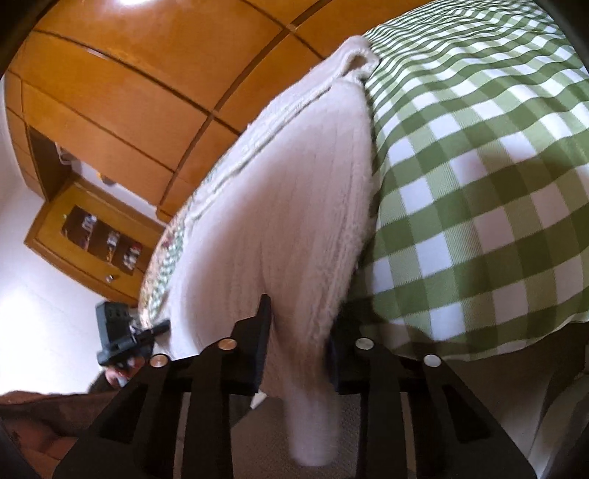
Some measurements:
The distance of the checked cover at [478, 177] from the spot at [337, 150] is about 9.9 cm.
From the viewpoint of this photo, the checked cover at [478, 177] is 6.7 cm away.
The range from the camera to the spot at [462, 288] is 6.6 cm.
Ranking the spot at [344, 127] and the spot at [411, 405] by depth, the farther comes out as the spot at [344, 127].
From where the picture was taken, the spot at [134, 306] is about 185.7 cm away.
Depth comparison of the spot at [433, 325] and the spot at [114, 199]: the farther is the spot at [114, 199].
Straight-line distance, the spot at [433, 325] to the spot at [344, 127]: 14.9 cm.
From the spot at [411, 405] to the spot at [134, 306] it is 253.2 cm.
